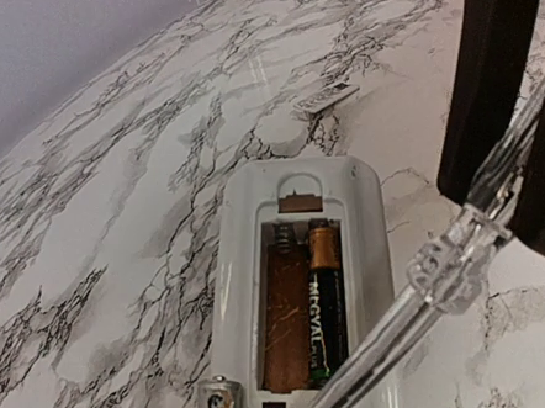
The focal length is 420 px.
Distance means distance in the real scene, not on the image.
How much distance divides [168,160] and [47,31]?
14.32 inches

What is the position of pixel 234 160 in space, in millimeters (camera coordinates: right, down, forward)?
(-27, -31, 296)

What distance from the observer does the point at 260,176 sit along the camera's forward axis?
0.407 ft

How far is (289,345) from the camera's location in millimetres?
101

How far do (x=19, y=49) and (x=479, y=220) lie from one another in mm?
598

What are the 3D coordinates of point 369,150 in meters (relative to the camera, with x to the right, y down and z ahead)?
(0.063, -0.035, 0.266)

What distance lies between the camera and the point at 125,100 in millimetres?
440

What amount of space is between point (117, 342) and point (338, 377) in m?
0.173

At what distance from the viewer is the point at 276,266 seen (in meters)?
0.114

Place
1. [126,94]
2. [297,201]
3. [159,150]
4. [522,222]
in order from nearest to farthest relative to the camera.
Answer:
[522,222], [297,201], [159,150], [126,94]

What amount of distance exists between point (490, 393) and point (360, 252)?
9.6cm

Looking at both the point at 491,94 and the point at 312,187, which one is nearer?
the point at 491,94

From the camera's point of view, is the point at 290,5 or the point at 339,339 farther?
the point at 290,5

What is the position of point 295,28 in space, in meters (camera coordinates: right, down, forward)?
(0.024, -0.205, 0.459)

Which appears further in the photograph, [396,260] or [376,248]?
[396,260]

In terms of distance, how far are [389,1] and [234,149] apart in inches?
12.43

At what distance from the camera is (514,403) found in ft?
0.436

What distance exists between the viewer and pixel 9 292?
267mm

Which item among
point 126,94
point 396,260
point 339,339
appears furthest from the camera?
point 126,94

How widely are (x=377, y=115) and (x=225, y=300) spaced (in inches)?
8.91

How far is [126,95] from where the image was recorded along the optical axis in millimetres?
452

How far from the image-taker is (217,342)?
0.099 m

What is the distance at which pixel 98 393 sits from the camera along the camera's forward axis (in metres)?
0.189
